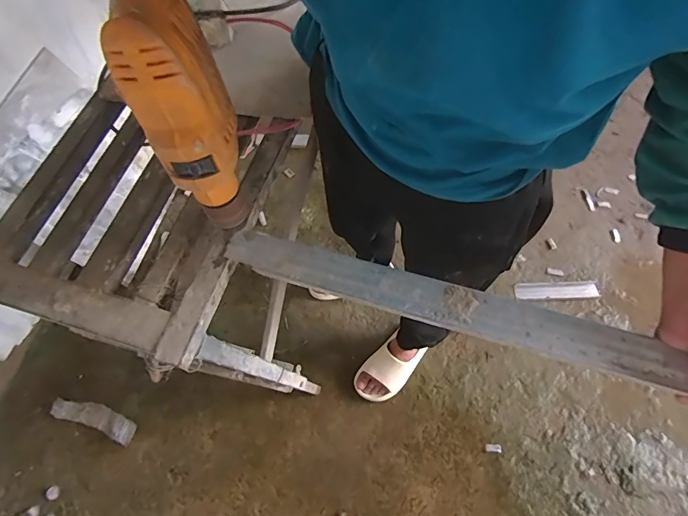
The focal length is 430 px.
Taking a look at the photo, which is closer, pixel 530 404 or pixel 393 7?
pixel 393 7

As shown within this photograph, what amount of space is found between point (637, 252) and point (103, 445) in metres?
1.66

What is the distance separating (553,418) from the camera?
1.15m

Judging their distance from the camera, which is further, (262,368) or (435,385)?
(435,385)

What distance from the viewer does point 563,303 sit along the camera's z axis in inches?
50.23

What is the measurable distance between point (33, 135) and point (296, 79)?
0.91m

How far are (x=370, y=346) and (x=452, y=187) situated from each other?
0.86 metres

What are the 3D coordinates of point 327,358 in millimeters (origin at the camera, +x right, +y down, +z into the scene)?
(-48, 290, 1235)

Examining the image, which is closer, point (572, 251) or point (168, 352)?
point (168, 352)

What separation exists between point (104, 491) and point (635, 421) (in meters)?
1.41

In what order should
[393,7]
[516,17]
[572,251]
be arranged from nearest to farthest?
[516,17]
[393,7]
[572,251]

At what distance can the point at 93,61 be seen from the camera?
1229 millimetres

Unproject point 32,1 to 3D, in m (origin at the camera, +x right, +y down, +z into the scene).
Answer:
(-0.771, -0.635, 1.055)

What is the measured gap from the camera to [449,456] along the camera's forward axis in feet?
3.66

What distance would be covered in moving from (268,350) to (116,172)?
0.43 m

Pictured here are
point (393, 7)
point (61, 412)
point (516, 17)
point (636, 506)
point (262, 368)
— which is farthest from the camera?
point (61, 412)

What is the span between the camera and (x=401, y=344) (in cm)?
113.5

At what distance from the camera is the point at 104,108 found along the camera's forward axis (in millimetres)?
596

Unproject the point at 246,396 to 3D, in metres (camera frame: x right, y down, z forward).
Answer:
(-0.276, 0.392, 1.209)

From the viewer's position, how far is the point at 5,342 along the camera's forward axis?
117.8 cm

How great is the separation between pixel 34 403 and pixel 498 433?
4.289 feet

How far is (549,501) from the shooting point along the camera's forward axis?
1053 mm

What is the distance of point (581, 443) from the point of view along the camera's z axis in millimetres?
1111
